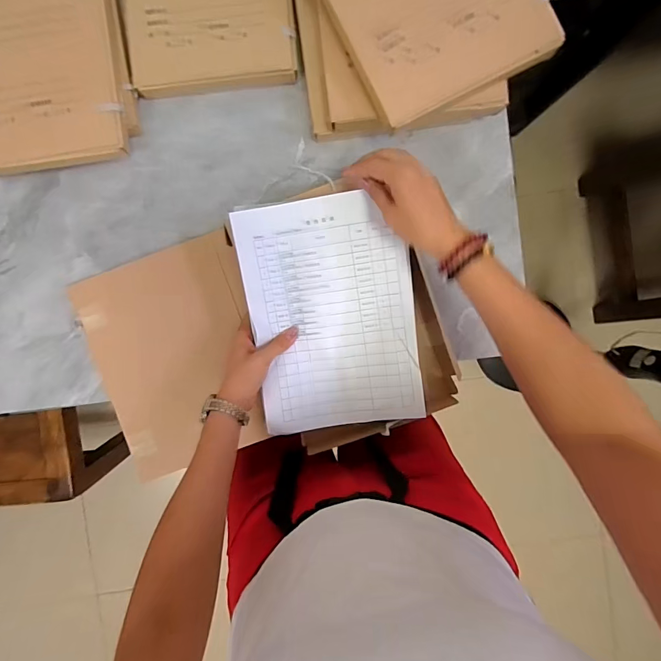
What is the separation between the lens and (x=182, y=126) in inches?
21.52

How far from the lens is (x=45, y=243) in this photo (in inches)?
21.99

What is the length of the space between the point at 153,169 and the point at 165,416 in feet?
1.201

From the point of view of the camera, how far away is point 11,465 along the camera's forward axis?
90.1cm

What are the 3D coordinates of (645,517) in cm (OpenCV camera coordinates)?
(21.0, 12.5, 28.8)

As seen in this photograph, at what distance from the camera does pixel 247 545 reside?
1.686 ft

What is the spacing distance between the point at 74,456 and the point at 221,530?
72.4 centimetres

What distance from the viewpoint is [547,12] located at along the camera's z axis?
0.474 metres

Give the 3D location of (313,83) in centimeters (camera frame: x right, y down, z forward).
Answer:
(-2.6, -33.7, 53.3)

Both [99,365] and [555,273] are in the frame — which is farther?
[555,273]

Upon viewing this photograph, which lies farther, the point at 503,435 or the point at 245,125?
the point at 503,435

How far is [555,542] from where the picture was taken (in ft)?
2.065

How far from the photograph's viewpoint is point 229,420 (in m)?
0.465

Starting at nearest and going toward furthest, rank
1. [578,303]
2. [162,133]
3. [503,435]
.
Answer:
[162,133] → [503,435] → [578,303]

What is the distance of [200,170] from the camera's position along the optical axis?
564 millimetres

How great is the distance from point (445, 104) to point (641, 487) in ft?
1.470

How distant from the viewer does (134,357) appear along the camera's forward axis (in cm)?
57.5

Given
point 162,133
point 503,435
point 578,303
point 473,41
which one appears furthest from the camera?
point 578,303

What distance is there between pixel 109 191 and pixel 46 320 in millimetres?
217

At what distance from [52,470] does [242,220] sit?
0.838 meters

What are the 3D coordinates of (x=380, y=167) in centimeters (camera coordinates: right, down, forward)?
(5.0, -17.5, 42.6)

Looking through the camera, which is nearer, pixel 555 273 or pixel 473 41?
pixel 473 41

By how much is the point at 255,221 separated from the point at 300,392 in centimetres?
22.9
